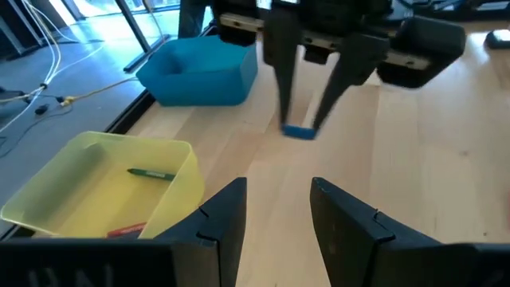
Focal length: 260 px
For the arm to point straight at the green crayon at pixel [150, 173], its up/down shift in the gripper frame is 98 mm down.
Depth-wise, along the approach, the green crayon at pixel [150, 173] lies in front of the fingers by 218 mm.
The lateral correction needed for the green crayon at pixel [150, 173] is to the left.
